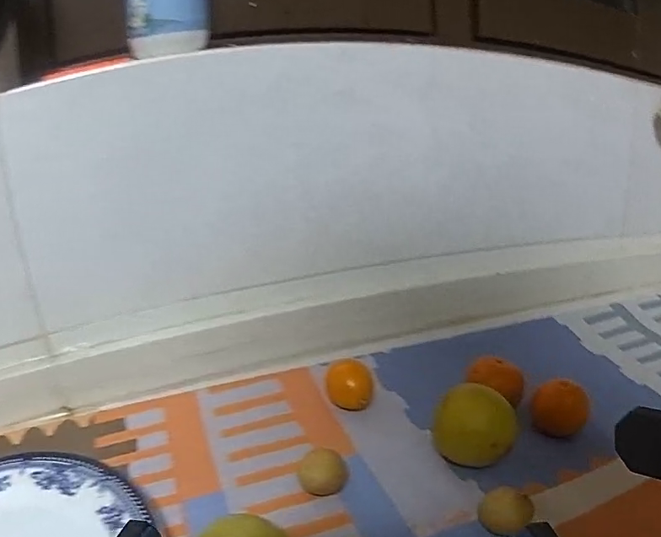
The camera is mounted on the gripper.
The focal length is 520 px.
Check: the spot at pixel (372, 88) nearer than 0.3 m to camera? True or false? False.
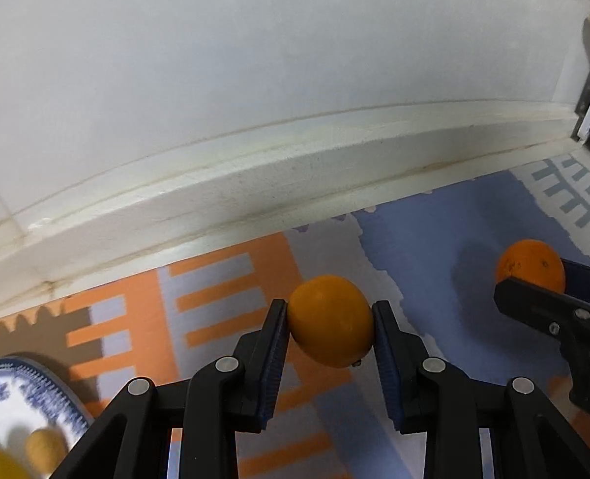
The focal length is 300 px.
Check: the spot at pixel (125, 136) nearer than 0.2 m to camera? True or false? True.
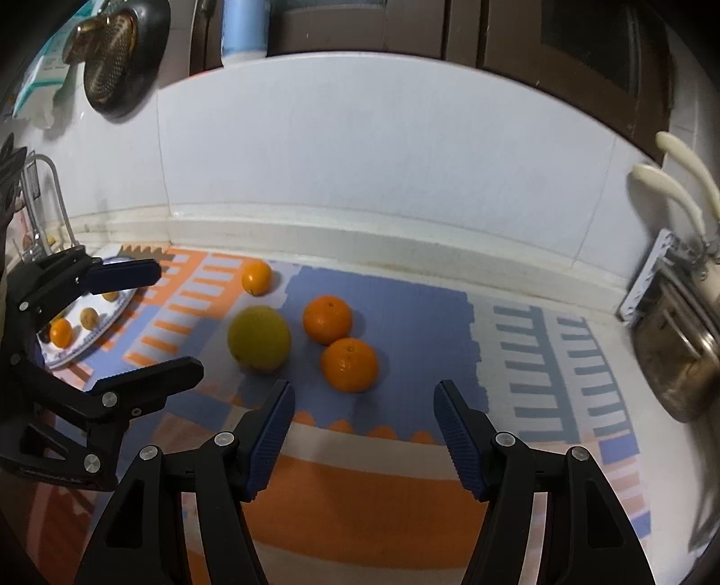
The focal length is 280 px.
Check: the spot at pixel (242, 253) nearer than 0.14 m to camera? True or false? False.
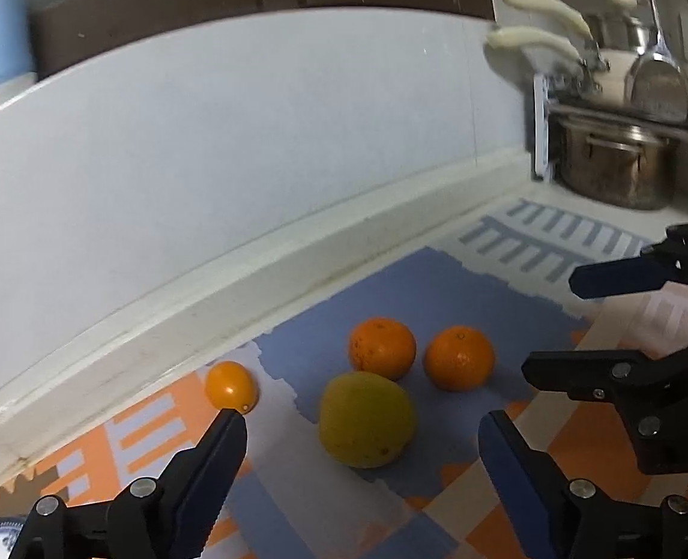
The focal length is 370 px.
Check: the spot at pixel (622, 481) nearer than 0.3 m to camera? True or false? True.
